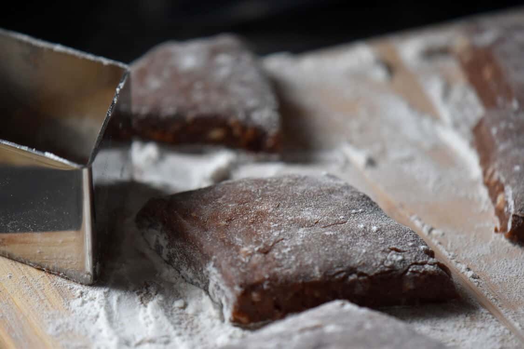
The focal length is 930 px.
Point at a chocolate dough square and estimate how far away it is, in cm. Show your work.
Location: (290, 248)
Edge pixels: (139, 227), (448, 271)
Apparent span = sqrt((448 - 139)^2 + (271 - 227)^2) = 312 px
Real span: about 6.8 cm
Distance = focal length * real span / apparent span = 930 * 6.8 / 312 = 20.3 cm
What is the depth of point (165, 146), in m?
0.258
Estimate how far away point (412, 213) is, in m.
0.235
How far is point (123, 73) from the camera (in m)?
0.228
